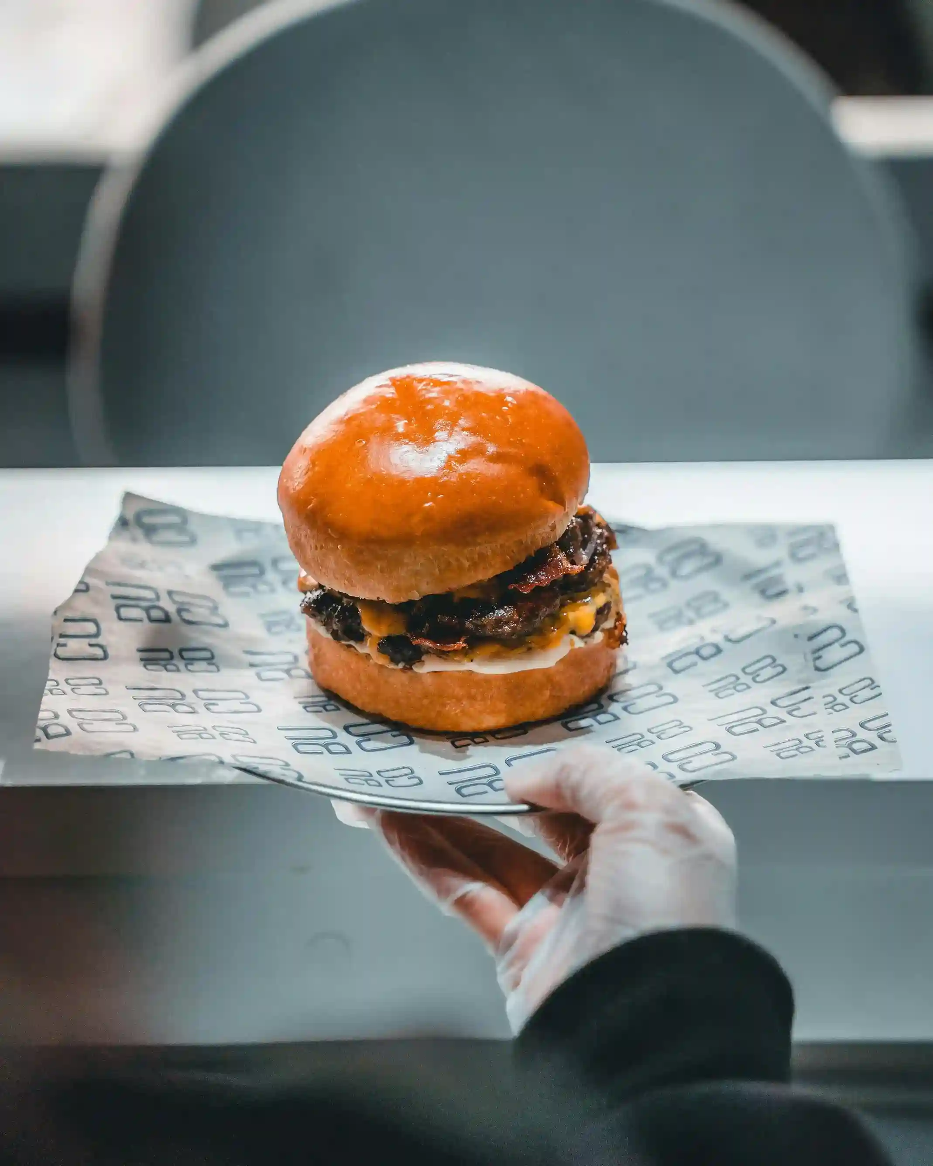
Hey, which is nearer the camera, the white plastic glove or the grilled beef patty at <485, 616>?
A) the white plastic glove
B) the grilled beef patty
A) the white plastic glove
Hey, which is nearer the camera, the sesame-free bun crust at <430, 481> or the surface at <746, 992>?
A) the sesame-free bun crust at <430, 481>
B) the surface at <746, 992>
B) the surface at <746, 992>
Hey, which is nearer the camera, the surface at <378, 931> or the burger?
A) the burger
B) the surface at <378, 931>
B) the surface at <378, 931>
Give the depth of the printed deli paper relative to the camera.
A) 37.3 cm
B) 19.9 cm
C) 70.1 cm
C) 70.1 cm
